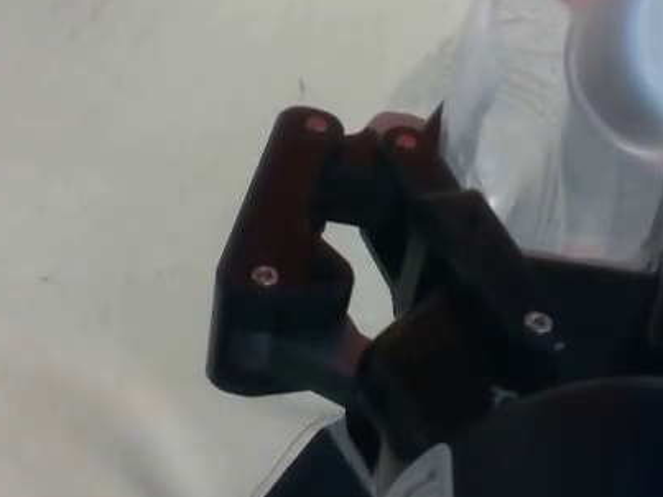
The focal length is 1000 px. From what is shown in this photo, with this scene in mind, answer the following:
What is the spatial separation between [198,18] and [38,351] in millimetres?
218

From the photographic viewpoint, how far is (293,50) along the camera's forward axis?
1.637 ft

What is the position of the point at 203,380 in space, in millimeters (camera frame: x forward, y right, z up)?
(685, -86, -90)

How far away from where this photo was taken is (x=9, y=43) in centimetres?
40.8

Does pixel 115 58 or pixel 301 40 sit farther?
pixel 301 40

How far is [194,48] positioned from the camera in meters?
0.463

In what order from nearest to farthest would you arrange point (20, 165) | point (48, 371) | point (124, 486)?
1. point (20, 165)
2. point (48, 371)
3. point (124, 486)

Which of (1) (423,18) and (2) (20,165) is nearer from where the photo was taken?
(2) (20,165)

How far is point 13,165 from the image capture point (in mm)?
457

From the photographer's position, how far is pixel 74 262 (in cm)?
52.6

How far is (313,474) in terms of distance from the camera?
0.891m

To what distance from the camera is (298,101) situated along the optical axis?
0.528m

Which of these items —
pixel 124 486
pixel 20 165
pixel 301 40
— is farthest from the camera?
pixel 124 486

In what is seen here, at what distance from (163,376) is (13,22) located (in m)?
0.303

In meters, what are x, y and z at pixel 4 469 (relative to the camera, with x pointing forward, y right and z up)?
(0.629, -0.198, -0.135)

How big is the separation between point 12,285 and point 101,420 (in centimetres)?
16.5

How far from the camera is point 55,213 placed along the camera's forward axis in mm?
492

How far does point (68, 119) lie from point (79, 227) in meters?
0.073

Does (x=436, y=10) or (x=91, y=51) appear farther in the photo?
(x=436, y=10)

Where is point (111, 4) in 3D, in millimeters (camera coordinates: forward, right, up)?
(421, -90, 100)

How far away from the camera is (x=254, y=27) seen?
473mm

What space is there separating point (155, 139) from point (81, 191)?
0.043 metres

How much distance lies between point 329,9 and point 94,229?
6.36 inches
